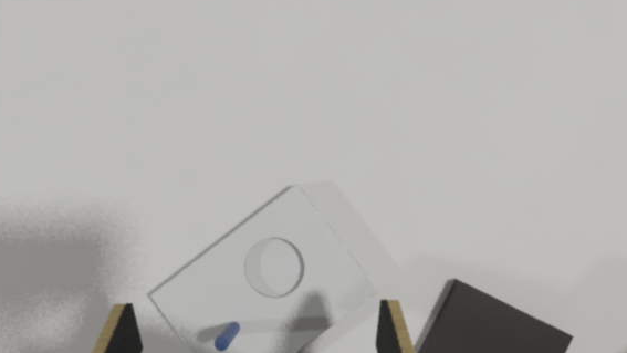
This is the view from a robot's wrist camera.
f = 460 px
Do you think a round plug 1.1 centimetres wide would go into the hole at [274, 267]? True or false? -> true
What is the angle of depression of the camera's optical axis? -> ~86 degrees
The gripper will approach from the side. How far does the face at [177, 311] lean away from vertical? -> ~90 degrees
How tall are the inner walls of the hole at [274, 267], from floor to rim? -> ~0.4 centimetres
